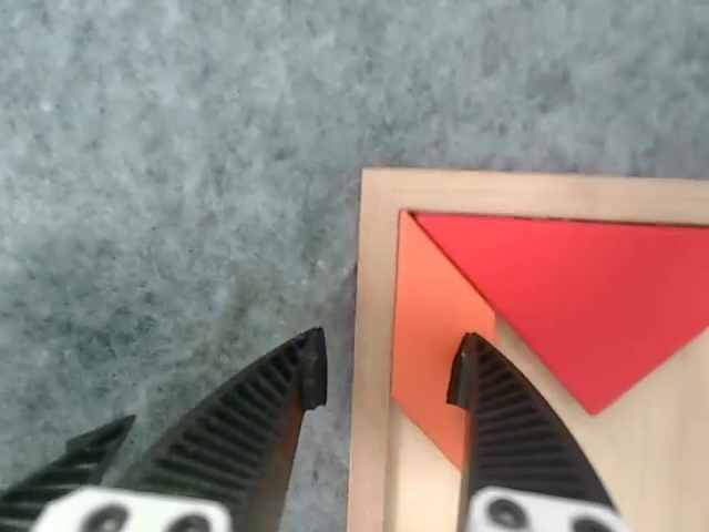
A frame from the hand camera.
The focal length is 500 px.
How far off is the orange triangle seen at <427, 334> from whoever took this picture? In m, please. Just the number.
0.13

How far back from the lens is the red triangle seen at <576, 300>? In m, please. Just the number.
0.13

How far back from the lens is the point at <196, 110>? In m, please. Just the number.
0.14

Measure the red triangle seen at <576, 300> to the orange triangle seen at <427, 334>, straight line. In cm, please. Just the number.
4

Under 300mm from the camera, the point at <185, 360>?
yes

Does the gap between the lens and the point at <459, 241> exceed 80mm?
yes

